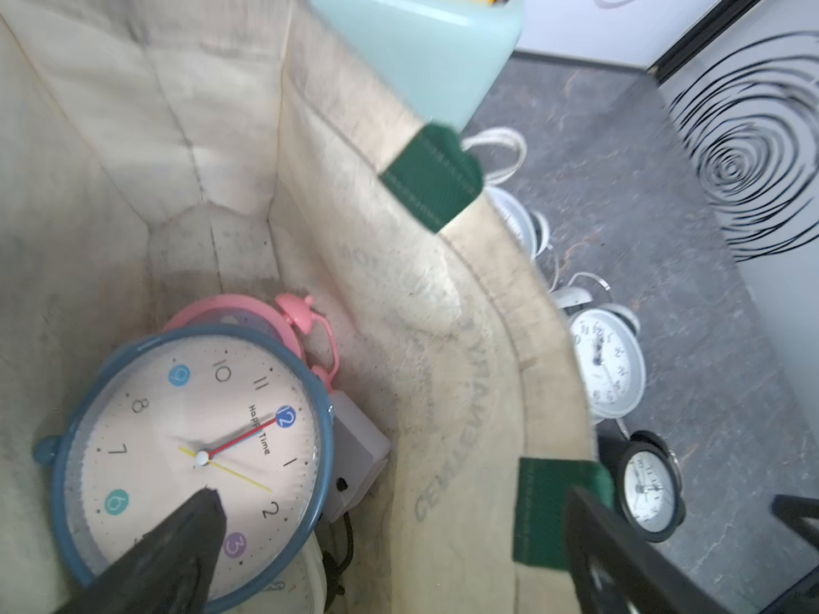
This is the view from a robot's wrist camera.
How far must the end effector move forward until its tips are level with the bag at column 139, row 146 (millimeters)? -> Roughly 151 millimeters ahead of the tips.
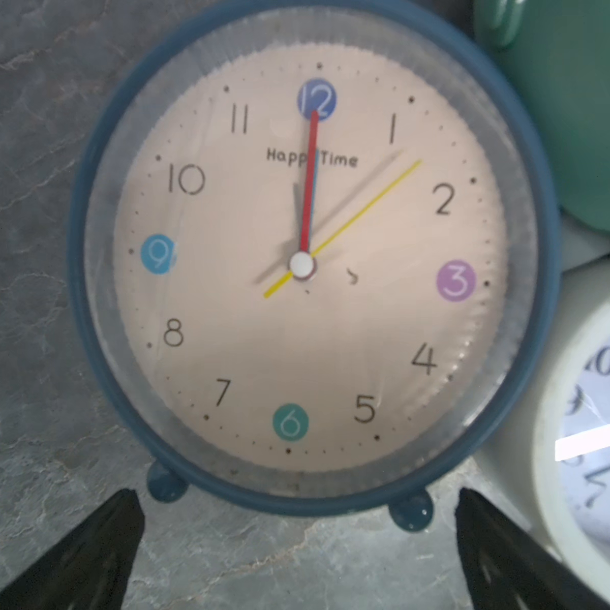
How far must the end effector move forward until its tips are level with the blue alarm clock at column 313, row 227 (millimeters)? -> Roughly 31 millimeters ahead of the tips.
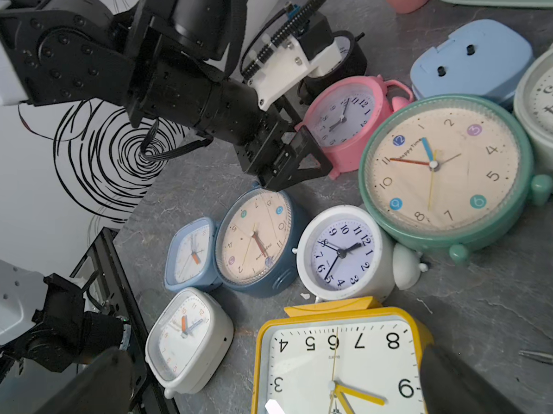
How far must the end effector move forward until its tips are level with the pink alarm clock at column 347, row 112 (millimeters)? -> Roughly 292 millimeters ahead of the tips.
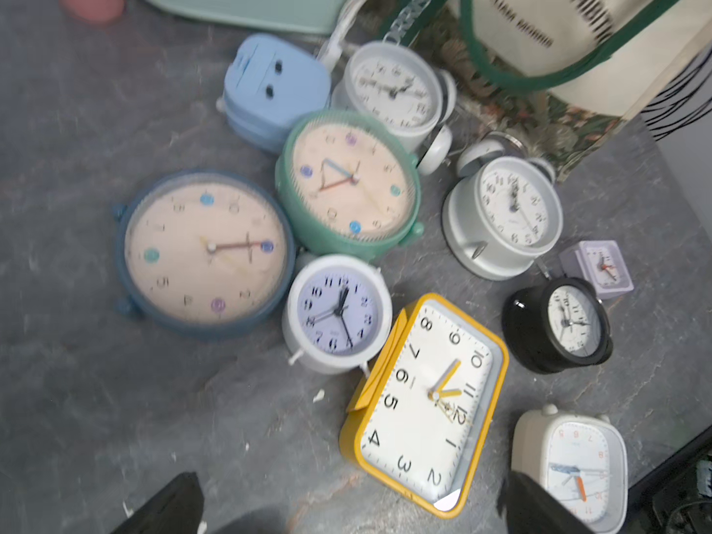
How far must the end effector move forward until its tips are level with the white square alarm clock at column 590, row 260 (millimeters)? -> Roughly 285 millimeters ahead of the tips.
